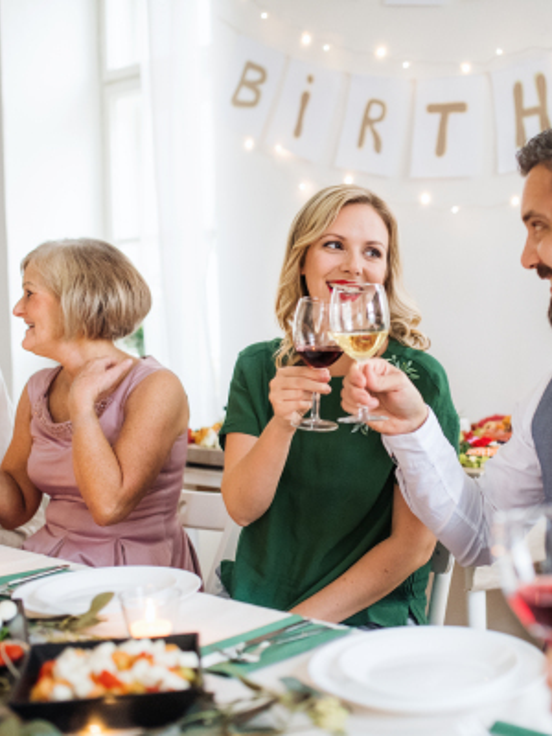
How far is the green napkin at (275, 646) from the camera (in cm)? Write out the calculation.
Endpoints: (206, 668), (326, 625)
True size ≈ 15.6 cm
Size in pixels = √((326 − 206)² + (668 − 625)²) = 127 px
Focal length ≈ 820 px
Depth = focal length × true size / size in pixels = 820 × 15.6 / 127 = 100.7 cm
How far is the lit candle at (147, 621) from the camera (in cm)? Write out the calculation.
Endpoints: (126, 622), (172, 622)
True size ≈ 5.7 cm
Size in pixels = 172 − 126 = 46 px
Depth = focal length × true size / size in pixels = 820 × 5.7 / 46 = 101.6 cm
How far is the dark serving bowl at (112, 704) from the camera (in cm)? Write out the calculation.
Endpoints: (10, 698), (200, 684)
True size ≈ 17.5 cm
Size in pixels = √((200 − 10)² + (698 − 684)²) = 191 px
Depth = focal length × true size / size in pixels = 820 × 17.5 / 191 = 75.1 cm
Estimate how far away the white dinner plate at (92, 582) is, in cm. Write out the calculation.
Endpoints: (23, 600), (194, 573)
True size ≈ 25.9 cm
Size in pixels = √((194 − 23)² + (600 − 573)²) = 173 px
Depth = focal length × true size / size in pixels = 820 × 25.9 / 173 = 122.8 cm
